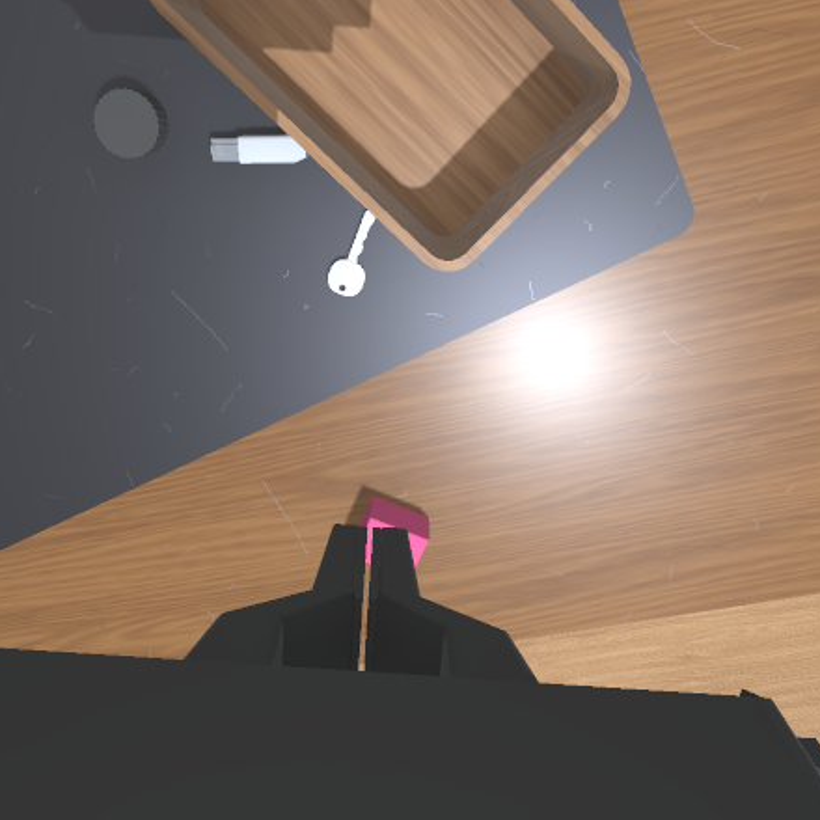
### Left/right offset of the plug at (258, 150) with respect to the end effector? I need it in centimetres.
left: 6.9 cm

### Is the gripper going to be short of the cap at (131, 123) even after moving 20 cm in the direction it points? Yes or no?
yes

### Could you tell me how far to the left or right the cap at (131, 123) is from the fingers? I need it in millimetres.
left: 136 mm

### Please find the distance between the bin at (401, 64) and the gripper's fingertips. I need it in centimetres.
about 30.7 cm

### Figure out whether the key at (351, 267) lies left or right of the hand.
left

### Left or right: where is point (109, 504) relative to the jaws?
left

